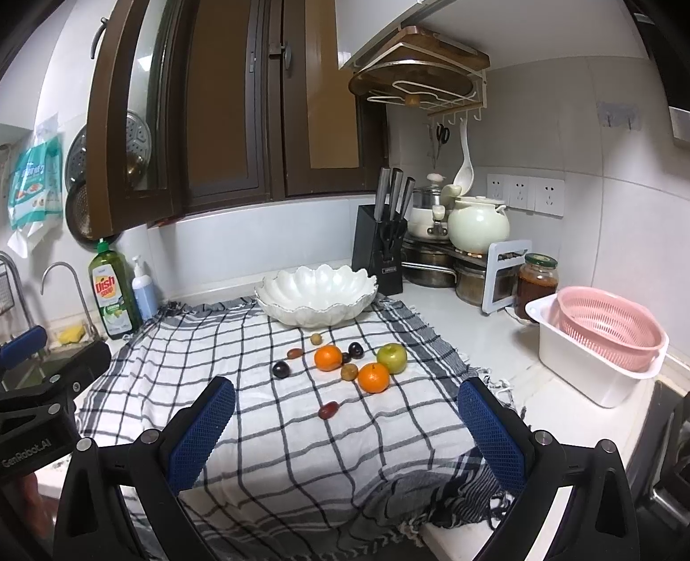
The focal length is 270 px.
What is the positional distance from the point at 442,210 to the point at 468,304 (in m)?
0.246

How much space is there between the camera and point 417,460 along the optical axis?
0.248m

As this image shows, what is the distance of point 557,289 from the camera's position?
535 millimetres

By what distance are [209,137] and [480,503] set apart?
40.76 inches

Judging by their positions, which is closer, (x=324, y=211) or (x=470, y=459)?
(x=470, y=459)

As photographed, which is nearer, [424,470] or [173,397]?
[424,470]

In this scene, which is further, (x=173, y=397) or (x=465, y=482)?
(x=173, y=397)

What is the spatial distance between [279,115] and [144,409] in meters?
0.806

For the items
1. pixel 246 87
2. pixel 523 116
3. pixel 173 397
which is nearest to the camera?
pixel 173 397

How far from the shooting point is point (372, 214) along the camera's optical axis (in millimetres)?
659

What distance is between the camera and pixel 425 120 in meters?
0.768

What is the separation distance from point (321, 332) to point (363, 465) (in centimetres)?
31.2

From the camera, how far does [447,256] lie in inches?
27.75

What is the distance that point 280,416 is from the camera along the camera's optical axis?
331 millimetres

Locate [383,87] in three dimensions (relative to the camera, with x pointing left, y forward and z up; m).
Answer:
(-0.099, 0.585, 0.510)

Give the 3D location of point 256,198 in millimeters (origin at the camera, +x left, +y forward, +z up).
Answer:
(277, 809, 262)

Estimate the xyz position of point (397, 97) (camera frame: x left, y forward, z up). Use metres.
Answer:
(-0.135, 0.588, 0.478)

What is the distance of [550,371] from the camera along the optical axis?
1.179ft

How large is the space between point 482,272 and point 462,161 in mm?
314

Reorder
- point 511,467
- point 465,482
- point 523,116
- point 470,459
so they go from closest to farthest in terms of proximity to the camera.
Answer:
point 511,467 → point 465,482 → point 470,459 → point 523,116

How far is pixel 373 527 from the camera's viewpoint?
0.220 m

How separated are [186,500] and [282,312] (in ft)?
1.242

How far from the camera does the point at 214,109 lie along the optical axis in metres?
0.686
